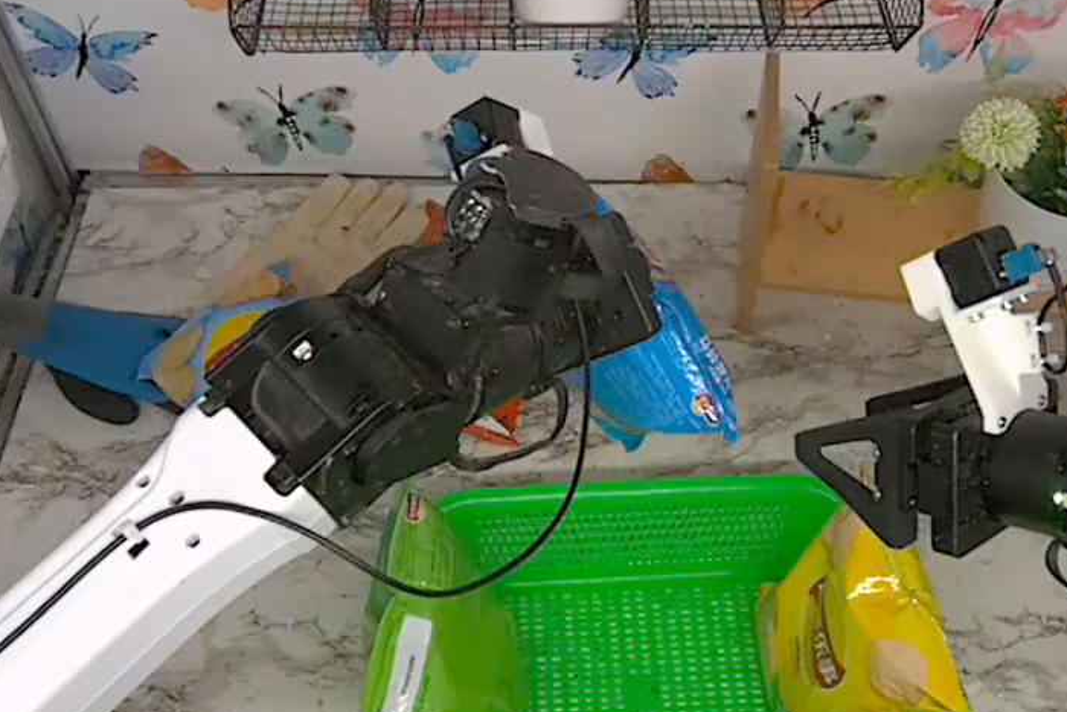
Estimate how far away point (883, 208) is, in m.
1.092
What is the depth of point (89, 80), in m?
1.170
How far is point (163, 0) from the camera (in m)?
1.101
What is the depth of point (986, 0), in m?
1.101
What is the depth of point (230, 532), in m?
0.426
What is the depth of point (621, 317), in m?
0.579
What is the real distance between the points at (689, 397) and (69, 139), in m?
0.838
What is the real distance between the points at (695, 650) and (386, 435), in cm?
54.7
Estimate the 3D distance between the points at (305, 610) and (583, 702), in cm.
23.4
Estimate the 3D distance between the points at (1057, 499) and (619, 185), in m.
0.764
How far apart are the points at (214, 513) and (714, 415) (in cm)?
33.6
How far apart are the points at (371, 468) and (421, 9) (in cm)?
74.7
